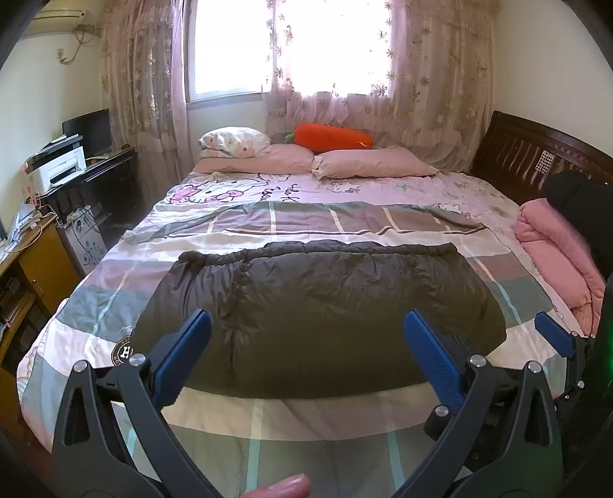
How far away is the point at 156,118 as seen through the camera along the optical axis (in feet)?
4.551

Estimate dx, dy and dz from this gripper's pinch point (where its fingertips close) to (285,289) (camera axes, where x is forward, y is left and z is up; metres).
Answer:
(0.236, 0.031, -0.038)

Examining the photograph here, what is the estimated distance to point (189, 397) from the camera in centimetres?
32.3

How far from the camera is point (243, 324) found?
0.346 metres

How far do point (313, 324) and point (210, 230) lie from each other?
2.028ft

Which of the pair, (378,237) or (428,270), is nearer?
(428,270)

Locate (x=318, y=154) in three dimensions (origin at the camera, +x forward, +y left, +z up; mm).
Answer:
(1635, -94, 645)

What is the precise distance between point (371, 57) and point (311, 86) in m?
0.532

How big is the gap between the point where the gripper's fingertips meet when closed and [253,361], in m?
0.239

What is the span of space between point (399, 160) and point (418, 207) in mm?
606

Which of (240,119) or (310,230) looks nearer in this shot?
(310,230)

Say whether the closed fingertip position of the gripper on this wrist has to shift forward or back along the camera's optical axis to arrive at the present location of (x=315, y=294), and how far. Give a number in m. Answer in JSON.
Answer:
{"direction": "forward", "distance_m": 0.229}

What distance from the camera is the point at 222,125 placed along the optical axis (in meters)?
1.680

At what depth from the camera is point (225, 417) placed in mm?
304

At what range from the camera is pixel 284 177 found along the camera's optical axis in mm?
1345

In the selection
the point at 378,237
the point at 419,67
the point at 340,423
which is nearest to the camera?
the point at 340,423

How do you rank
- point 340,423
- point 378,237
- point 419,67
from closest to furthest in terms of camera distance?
point 340,423 < point 378,237 < point 419,67

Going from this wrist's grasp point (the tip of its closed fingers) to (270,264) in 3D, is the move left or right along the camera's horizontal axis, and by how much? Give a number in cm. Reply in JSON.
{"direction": "left", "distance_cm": 6.1}

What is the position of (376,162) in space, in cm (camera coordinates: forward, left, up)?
(137.3, -44.7, 50.2)

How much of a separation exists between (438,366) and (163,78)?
6.976ft

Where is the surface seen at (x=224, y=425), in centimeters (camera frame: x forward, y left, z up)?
(28.9, 13.6, -30.8)

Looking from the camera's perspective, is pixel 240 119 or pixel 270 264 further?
pixel 240 119

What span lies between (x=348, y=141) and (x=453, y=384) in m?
1.736

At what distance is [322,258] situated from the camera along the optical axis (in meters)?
0.410

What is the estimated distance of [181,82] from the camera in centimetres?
137.8

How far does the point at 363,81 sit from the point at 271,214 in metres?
1.354

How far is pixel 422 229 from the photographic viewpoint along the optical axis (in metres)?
0.858
